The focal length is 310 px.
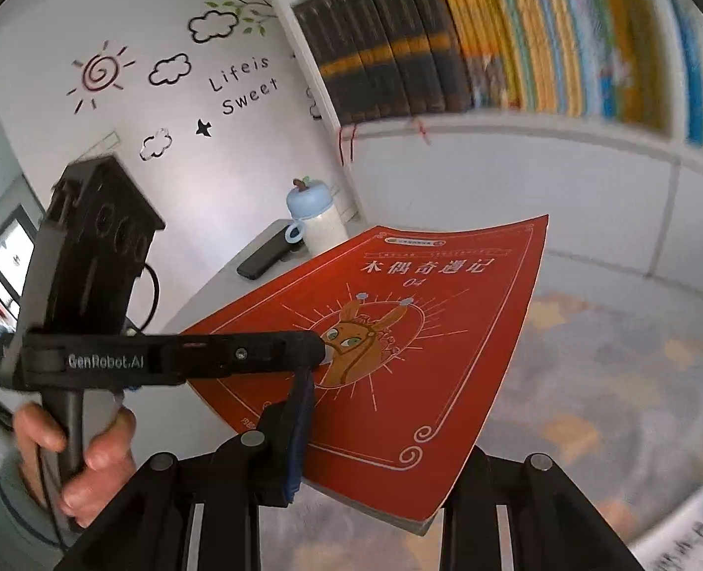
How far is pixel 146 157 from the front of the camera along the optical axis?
1100 mm

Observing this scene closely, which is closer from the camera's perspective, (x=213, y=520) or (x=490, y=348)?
(x=213, y=520)

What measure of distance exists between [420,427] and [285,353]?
0.204 feet

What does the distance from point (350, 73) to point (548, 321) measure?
1.395 ft

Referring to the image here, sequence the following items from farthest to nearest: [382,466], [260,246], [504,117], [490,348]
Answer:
[260,246], [504,117], [490,348], [382,466]

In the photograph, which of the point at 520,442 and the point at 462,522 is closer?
the point at 462,522

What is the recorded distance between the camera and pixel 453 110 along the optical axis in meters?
0.333

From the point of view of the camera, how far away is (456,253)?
0.586 ft

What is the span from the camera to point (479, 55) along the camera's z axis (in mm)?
278

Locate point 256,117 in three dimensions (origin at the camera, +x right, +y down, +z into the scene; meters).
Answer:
(-0.520, -0.942, 1.464)

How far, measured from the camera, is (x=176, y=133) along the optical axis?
117.5 centimetres

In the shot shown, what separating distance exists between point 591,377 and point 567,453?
83 mm

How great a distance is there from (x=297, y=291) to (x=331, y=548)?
0.216 m

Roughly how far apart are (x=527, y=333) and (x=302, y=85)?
1922mm

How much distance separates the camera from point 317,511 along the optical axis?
0.215 metres

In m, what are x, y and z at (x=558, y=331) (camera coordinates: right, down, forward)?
(0.224, 0.046, 0.273)

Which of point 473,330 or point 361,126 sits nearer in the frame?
point 473,330

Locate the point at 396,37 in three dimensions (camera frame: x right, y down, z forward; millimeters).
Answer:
(60, -323, 297)

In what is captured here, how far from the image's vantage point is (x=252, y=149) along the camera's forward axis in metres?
1.499

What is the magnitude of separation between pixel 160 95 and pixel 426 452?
166.0 cm

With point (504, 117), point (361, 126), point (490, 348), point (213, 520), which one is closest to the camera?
point (213, 520)

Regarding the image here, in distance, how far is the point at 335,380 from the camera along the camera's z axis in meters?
0.119

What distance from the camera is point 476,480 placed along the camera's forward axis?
0.059 metres
